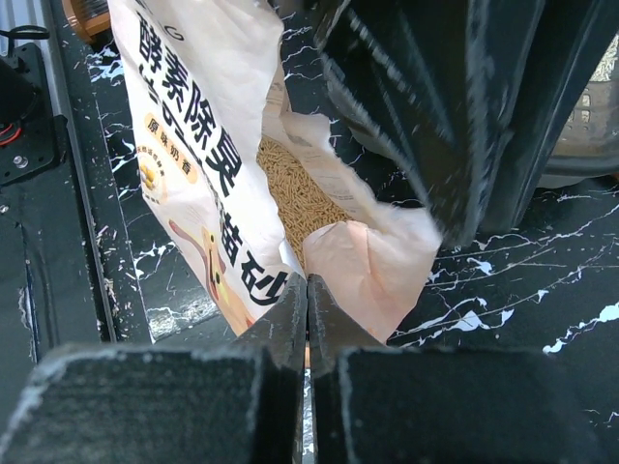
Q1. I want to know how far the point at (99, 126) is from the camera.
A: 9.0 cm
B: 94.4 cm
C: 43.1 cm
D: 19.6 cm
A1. C

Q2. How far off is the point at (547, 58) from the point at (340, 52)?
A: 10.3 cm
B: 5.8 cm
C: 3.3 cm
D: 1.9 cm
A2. B

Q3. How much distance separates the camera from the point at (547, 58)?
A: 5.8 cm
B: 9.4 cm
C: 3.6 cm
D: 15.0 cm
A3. B

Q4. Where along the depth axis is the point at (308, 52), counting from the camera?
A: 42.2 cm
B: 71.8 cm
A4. A

